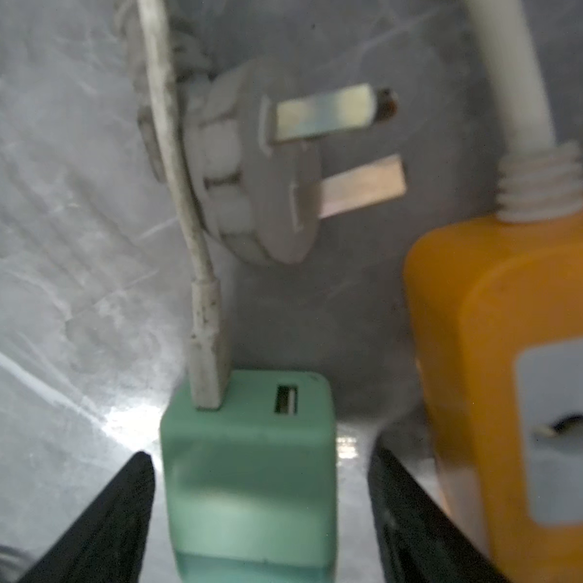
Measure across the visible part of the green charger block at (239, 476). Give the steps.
Actual size ≈ 3.8 cm
Edges: (164, 476), (336, 476)
Apparent size = 336 − 164 = 172 px
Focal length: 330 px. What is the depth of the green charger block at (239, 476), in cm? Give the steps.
Depth = focal length × actual size / apparent size = 330 × 3.8 / 172 = 7.3 cm
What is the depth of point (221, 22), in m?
0.07
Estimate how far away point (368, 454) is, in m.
0.10
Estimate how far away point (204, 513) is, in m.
0.07
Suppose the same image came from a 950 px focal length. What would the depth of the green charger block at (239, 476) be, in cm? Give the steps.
Depth = focal length × actual size / apparent size = 950 × 3.8 / 172 = 21.0 cm
